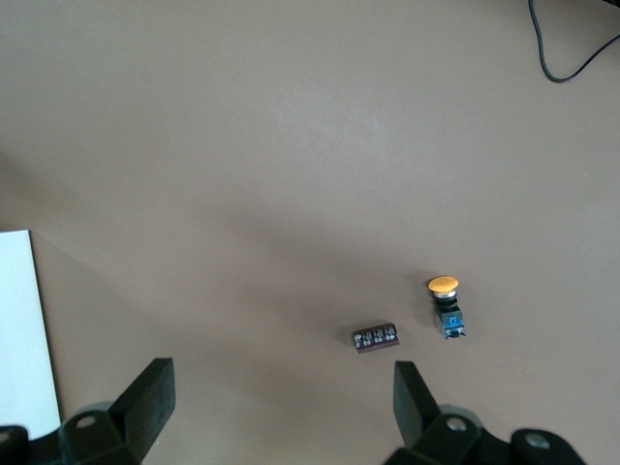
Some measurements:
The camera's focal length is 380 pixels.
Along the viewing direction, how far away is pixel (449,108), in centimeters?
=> 50.4 centimeters.
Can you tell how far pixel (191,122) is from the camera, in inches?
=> 21.0 inches.
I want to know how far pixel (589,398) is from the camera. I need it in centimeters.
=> 54.3 centimeters.
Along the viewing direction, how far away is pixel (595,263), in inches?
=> 20.3 inches.
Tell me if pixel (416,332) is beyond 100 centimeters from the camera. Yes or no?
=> No.
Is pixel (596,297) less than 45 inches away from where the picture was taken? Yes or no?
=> Yes.
